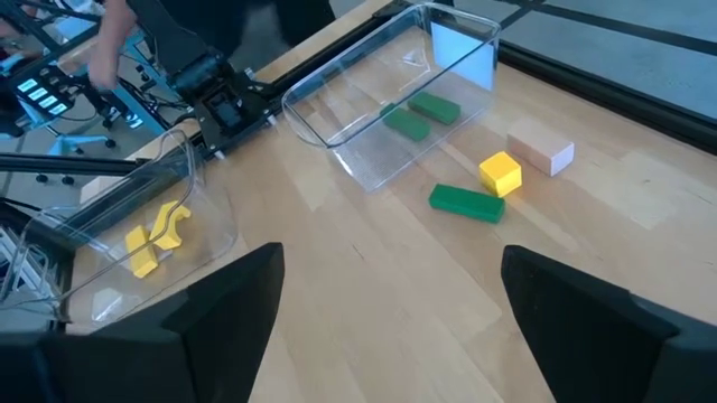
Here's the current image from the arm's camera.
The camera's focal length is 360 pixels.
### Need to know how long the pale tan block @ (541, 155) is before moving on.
7.0 centimeters.

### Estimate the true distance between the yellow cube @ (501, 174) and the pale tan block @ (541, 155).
4.5 centimeters.

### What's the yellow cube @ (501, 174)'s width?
4.0 centimeters.

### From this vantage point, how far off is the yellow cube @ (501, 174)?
36.0 centimeters.

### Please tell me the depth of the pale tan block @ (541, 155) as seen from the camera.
35.9 centimeters.

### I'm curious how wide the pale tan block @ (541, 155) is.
4.2 centimeters.

